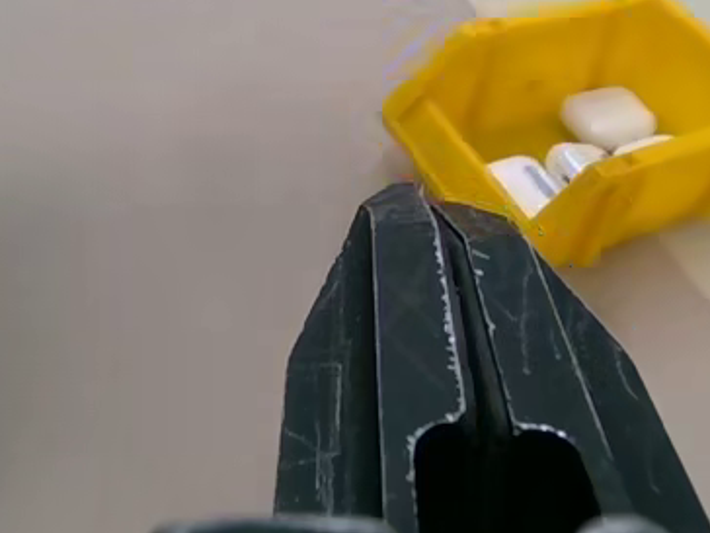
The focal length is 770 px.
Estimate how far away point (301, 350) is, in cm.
6.6
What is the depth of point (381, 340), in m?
0.06
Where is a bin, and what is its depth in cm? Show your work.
Location: (484, 100)
Edge pixels: (478, 21), (692, 215)
Size in pixels = √((692 − 478)² + (215 − 21)²) = 289 px
Actual size ≈ 14.4 cm
Distance from the camera = focal length × actual size ÷ size in pixels = 770 × 14.4 ÷ 289 = 38.4 cm
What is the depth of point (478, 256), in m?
0.07
